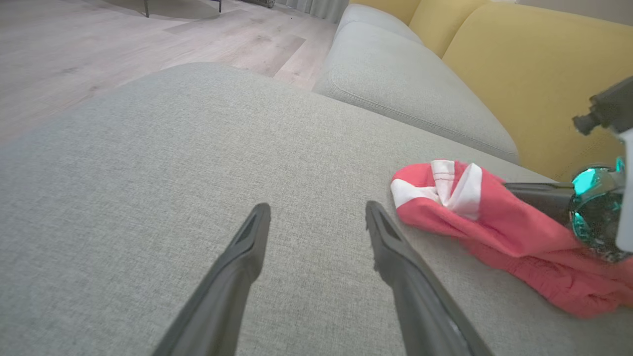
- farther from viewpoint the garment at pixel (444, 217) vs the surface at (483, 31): the surface at (483, 31)
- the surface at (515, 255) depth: 173 mm
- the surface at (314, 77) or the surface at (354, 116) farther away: the surface at (314, 77)
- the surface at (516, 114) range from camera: 714 mm
